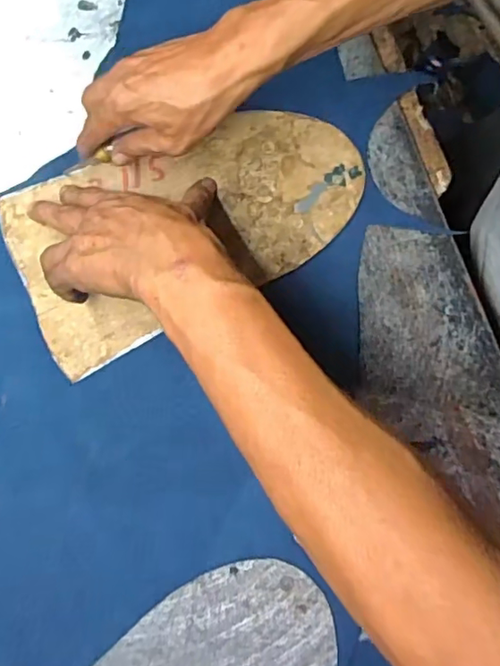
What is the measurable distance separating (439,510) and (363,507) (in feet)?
0.097

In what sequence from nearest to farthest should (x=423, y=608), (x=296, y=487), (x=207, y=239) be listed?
(x=423, y=608) < (x=296, y=487) < (x=207, y=239)

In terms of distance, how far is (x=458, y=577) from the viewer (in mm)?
224

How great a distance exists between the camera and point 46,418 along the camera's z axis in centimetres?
43.3

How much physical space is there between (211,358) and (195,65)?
18.4 cm

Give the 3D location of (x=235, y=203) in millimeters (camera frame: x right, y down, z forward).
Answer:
(-13, -107, 432)

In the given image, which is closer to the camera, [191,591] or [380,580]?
[380,580]

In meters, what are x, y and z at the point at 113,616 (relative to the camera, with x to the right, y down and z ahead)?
(-0.102, 0.198, 0.439)

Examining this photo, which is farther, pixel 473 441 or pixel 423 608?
pixel 473 441

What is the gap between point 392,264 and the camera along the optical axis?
445mm

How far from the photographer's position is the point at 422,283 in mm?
447

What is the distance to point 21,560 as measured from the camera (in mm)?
427

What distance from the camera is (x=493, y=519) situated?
457mm

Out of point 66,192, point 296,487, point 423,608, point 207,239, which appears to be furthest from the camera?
point 66,192

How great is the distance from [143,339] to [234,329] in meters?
0.166

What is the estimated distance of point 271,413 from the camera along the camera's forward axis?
264 millimetres

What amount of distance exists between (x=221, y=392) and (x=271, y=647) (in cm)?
26.0

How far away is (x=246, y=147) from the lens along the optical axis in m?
0.430

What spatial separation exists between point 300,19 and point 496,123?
51.45 inches

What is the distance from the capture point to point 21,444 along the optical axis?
432mm

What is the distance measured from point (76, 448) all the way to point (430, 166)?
0.357 metres

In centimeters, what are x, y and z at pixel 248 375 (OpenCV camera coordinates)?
(-0.2, 1.8, 27.2)
